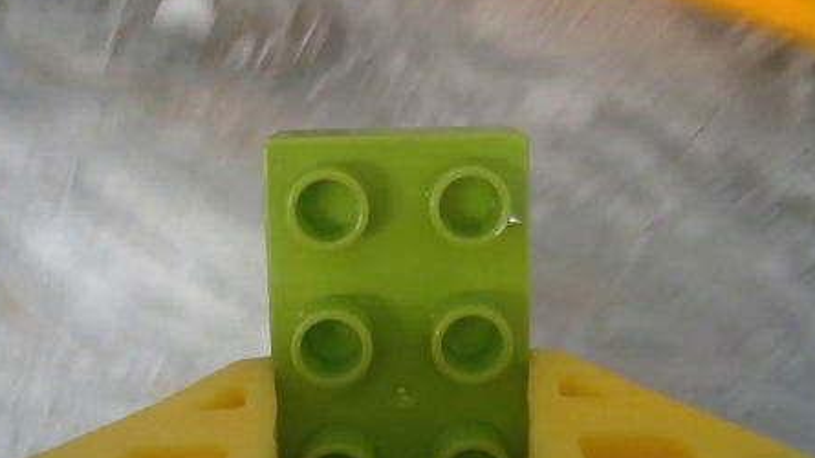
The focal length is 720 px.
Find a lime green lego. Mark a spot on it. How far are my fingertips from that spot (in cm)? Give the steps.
Where the fingertips would meet: pixel (400, 398), depth ≈ 9.3 cm
Lime green lego: pixel (396, 228), depth ≈ 8.4 cm
Forward = object depth − fingertip depth = 8.4 − 9.3 = -0.9 cm
Right of the fingertips ≈ -0.1 cm
Down from the fingertips ≈ -2.4 cm
Total distance = √(forward² + right² + down²) = √((-0.9)² + (-0.1)² + (-2.4)²) = 2.6 cm
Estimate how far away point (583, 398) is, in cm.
7.8
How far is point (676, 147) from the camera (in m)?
0.23
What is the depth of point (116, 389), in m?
0.21
